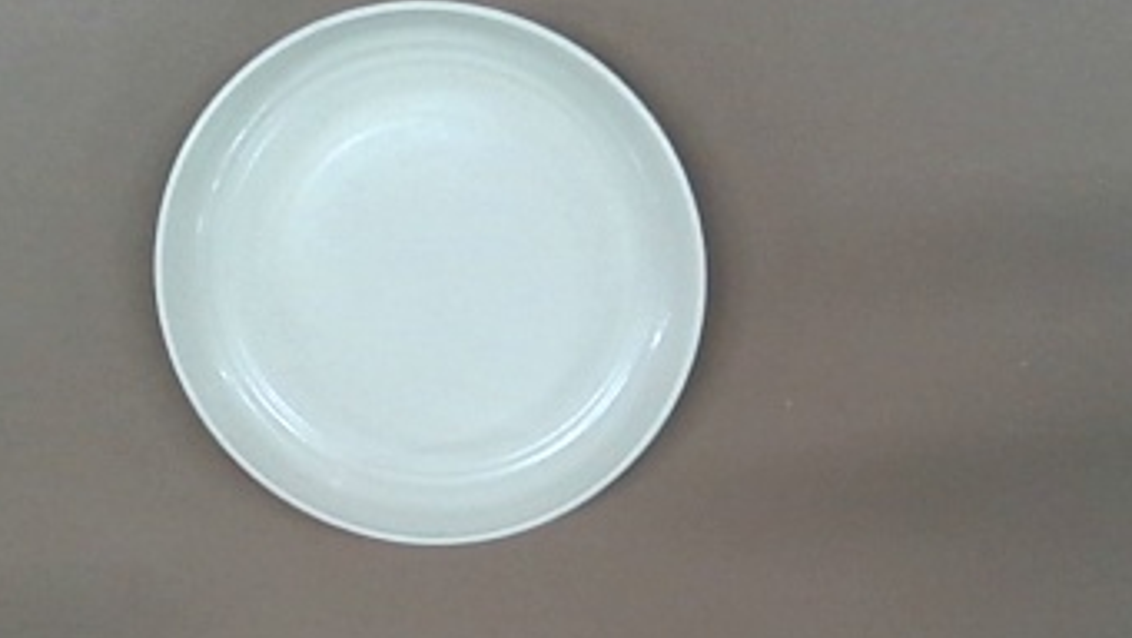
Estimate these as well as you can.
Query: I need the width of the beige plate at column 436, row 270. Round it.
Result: Roughly 20 centimeters.
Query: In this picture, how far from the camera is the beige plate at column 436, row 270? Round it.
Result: Estimated at 48 centimeters.
